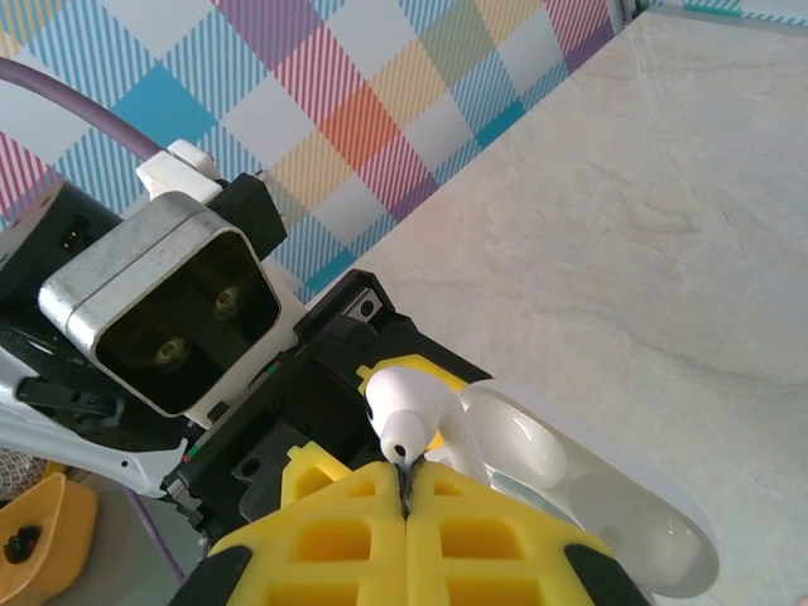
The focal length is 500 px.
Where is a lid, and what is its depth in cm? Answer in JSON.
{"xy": [658, 533], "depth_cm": 9.6}
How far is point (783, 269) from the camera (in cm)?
40.1
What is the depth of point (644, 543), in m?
0.098
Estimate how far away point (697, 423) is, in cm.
37.5
